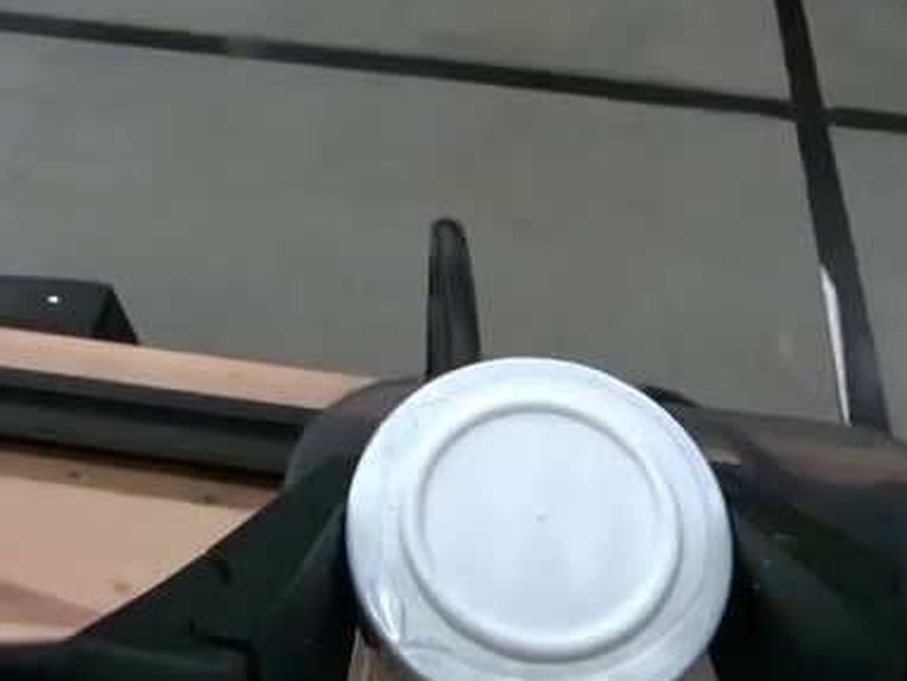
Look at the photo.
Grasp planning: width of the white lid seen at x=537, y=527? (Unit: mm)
44 mm
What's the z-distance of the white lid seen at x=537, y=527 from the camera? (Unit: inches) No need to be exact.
3 in
